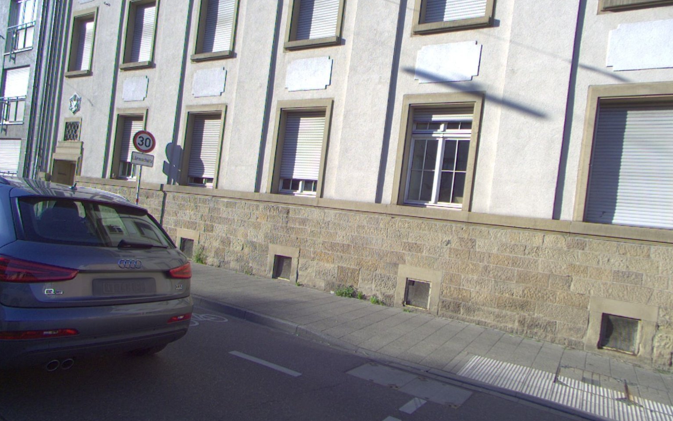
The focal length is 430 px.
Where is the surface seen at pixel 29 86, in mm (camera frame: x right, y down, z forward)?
(-11384, -4406, 16489)

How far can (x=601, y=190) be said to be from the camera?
22.6ft

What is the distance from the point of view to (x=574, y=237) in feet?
22.1

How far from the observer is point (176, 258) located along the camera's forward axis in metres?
3.52

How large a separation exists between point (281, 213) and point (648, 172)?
6.88 m

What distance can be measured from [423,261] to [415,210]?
0.92 meters

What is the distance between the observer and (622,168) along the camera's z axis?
6.76m

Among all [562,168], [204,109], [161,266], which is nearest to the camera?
[161,266]

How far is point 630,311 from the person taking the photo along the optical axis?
6.25 m

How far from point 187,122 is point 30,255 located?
9739 millimetres

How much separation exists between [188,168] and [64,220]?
772 centimetres

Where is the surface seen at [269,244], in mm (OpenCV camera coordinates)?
(-1524, 747, 9890)

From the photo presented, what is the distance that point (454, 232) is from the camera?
7.74 m

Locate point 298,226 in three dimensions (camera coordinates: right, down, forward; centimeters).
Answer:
(-83, 34, 951)

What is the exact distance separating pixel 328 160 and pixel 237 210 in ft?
8.80

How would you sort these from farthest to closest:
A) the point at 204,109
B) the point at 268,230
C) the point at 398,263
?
the point at 204,109
the point at 268,230
the point at 398,263

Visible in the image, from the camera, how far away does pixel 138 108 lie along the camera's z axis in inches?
514

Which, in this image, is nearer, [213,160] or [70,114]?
[213,160]

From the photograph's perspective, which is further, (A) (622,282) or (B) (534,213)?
(B) (534,213)

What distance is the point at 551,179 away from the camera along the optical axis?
23.1 feet

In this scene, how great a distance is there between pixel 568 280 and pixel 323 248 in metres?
4.67

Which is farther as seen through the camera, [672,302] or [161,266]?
[672,302]

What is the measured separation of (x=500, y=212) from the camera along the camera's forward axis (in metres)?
7.40
